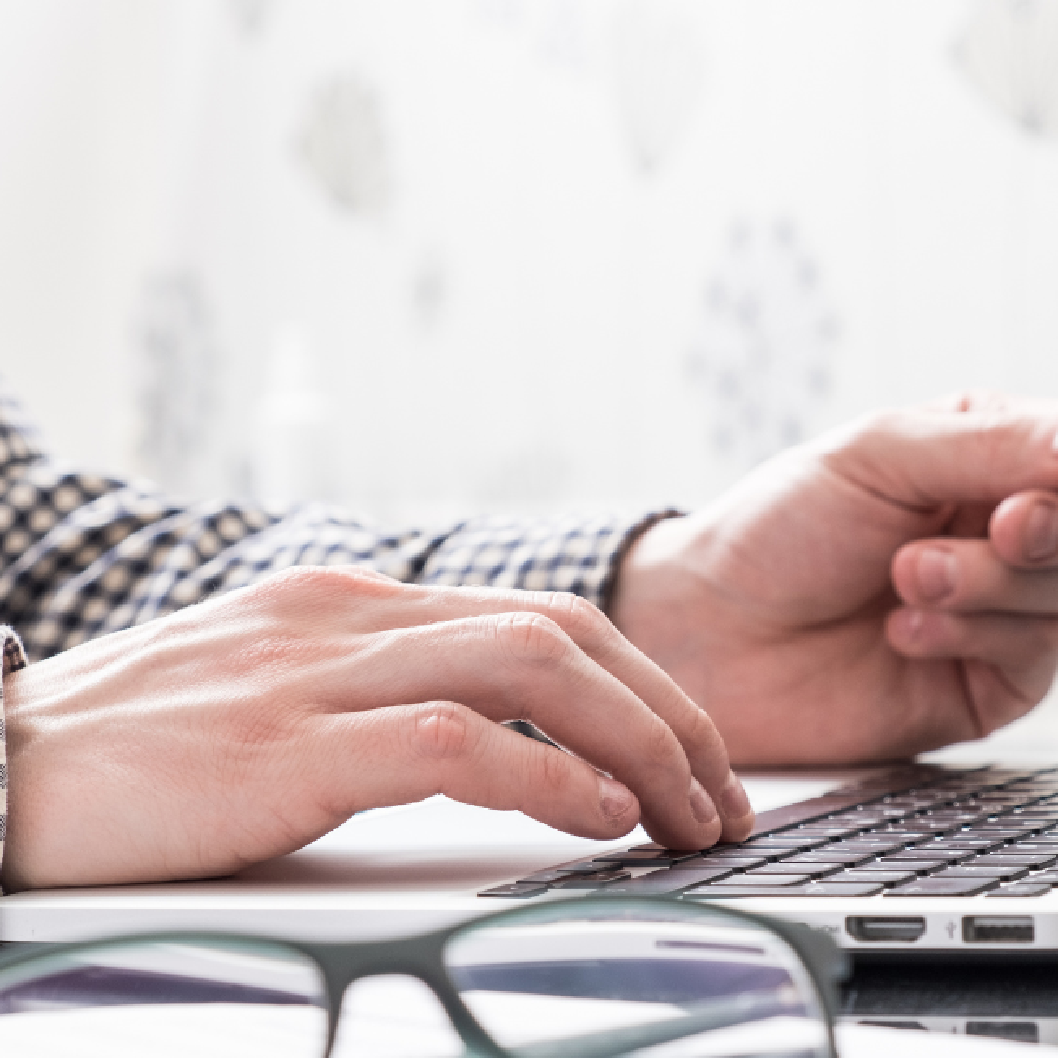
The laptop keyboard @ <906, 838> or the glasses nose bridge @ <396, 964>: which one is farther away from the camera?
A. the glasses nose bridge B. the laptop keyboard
B
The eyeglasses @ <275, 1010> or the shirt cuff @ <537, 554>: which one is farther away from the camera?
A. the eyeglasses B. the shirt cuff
B
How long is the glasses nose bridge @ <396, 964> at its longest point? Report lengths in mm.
17 mm
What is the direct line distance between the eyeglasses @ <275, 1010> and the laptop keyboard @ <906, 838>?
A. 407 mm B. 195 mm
B
